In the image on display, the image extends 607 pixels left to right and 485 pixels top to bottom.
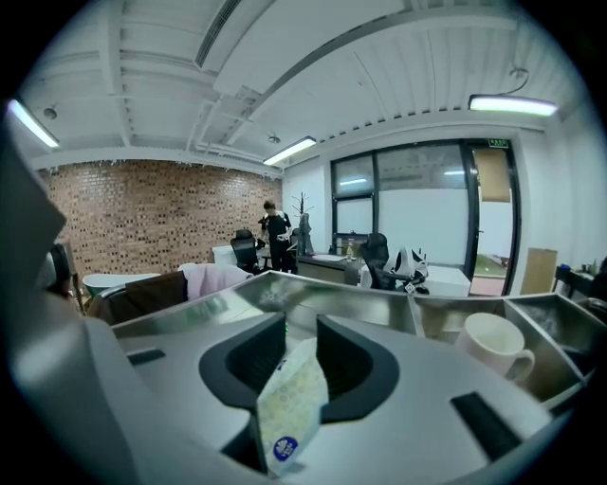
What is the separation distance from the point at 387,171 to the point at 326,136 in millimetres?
1380

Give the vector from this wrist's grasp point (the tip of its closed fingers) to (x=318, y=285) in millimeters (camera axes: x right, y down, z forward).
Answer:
(40, 43, 214)

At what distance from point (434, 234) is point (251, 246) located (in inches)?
136.15

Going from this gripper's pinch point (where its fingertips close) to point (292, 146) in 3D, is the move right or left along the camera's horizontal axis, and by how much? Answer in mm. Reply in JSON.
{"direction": "left", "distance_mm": 175}

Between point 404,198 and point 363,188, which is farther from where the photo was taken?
point 363,188

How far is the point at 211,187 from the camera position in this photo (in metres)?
2.657

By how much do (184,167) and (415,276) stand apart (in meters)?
4.098

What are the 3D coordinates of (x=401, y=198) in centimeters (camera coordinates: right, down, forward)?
(176.4, -81.6, 223.1)

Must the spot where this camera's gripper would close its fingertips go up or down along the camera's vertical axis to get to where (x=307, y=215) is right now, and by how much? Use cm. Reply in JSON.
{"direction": "up", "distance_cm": 50.0}

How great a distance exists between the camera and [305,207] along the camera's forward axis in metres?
3.349

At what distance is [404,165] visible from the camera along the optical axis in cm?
209.6

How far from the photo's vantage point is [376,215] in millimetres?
2549

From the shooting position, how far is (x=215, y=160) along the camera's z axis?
8.109 feet

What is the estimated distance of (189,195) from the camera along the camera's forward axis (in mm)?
2376

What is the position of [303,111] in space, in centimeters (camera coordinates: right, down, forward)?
(-0.8, -204.2, 174.8)

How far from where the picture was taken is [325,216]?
3.017 m

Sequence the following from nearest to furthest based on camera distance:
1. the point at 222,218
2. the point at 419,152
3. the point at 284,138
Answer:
the point at 419,152 < the point at 284,138 < the point at 222,218

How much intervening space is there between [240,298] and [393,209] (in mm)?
2819

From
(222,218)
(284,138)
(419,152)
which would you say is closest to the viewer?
(419,152)

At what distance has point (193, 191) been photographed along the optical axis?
7.975ft

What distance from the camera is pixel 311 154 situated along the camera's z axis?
2909 millimetres

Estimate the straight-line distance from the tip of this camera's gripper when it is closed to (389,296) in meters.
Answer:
0.216

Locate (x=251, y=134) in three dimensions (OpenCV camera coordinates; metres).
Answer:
(-0.966, -2.054, 2.218)

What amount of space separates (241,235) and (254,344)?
117.96 inches

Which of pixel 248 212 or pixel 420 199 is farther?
pixel 248 212

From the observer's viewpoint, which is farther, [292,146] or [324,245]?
[324,245]

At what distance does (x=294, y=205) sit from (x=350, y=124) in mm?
2185
